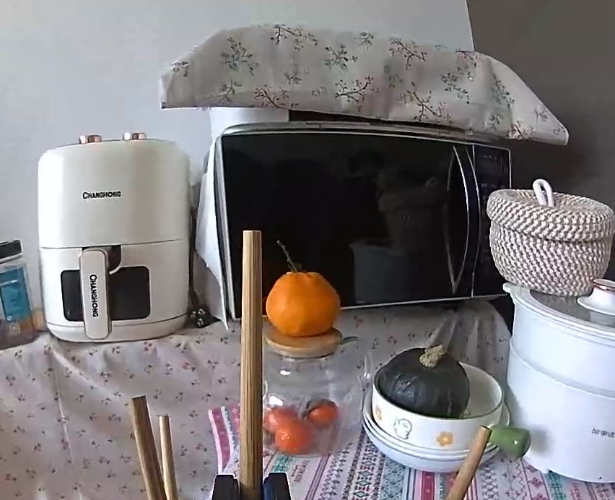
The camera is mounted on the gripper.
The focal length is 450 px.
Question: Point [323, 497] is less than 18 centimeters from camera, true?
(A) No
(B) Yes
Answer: (A)

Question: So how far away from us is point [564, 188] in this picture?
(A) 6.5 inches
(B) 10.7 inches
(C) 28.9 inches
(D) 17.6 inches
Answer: (C)

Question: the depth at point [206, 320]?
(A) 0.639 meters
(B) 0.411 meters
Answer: (A)

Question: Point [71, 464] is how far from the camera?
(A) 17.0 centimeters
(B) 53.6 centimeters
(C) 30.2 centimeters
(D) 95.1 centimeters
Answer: (B)

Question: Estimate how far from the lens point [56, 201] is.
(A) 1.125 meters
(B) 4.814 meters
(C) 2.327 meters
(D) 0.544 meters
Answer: (D)

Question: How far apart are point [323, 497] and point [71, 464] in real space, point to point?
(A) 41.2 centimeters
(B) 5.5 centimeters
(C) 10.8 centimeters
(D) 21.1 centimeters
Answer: (A)

